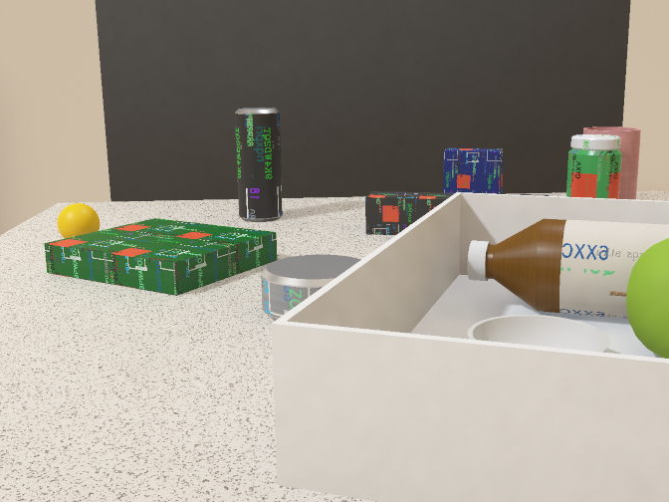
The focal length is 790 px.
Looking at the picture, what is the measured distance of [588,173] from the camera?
3.084ft

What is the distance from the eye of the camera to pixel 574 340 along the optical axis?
0.49 meters

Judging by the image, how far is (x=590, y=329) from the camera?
1.584 feet

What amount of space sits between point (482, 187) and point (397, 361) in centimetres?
64.8

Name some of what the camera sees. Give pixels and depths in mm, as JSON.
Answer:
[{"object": "ball", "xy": [78, 220], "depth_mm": 836}, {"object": "bottle", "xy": [572, 262], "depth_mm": 542}, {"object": "box", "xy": [161, 255], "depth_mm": 672}, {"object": "can", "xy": [259, 163], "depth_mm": 944}]

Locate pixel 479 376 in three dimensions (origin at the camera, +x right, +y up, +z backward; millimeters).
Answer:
(57, -49, -309)

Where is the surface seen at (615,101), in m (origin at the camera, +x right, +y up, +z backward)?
(0.535, 0.285, -1.489)

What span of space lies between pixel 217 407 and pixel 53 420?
0.09 meters

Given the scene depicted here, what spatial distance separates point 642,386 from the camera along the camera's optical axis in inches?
11.33

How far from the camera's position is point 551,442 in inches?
12.00

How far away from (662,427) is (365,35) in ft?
4.08

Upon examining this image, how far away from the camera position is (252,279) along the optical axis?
702 millimetres

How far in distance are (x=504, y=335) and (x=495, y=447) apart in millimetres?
195

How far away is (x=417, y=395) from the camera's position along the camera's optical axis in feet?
1.05

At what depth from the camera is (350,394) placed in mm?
331

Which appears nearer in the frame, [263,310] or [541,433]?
[541,433]
